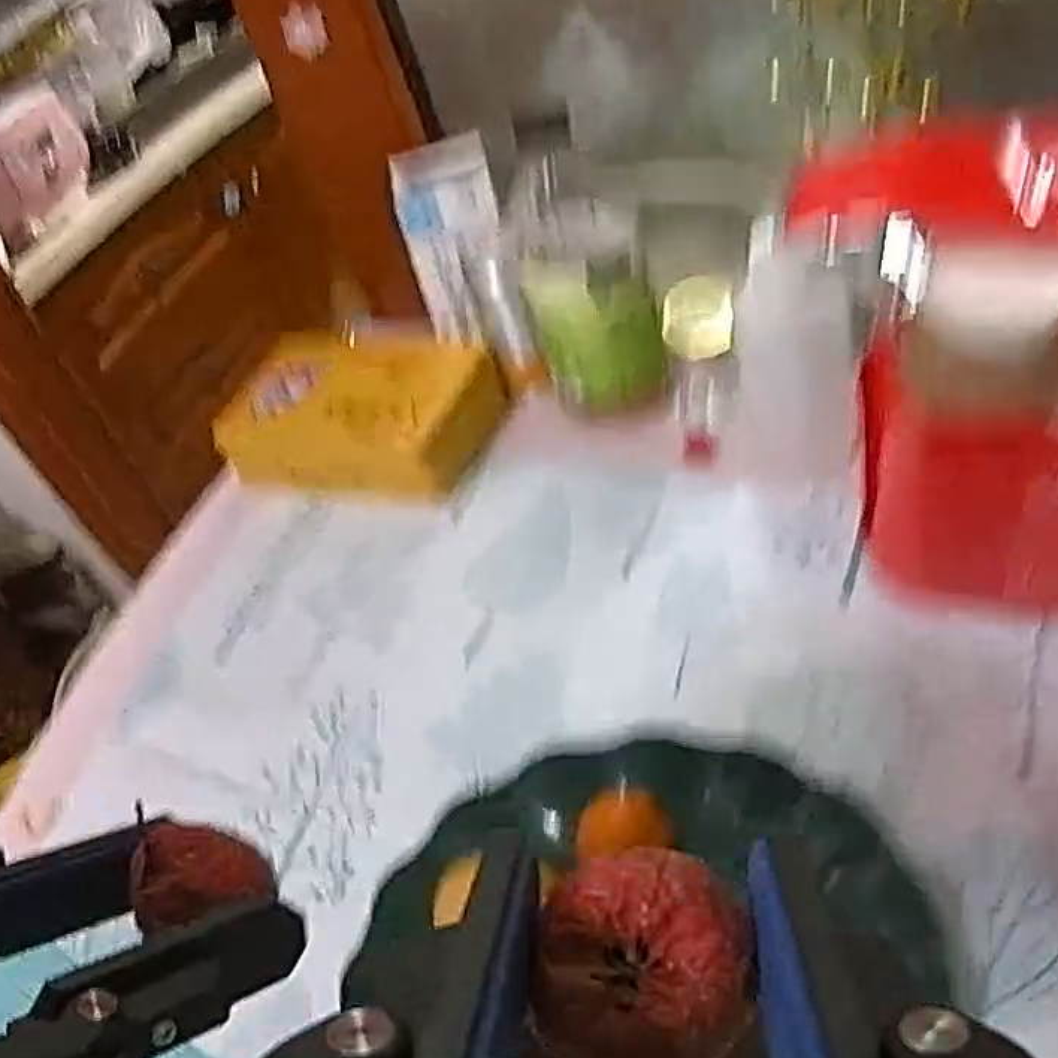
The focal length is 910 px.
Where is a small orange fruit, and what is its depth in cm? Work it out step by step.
Pixel: (617, 821)
Edge pixels: (575, 828), (665, 813)
Size in the image = √((665 − 575)² + (828 − 813)²) = 91 px
Actual size ≈ 3.6 cm
Distance = focal length × actual size / size in the image = 910 × 3.6 / 91 = 36.0 cm
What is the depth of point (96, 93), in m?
1.08
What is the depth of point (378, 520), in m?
0.54
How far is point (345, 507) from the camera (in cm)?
55.5
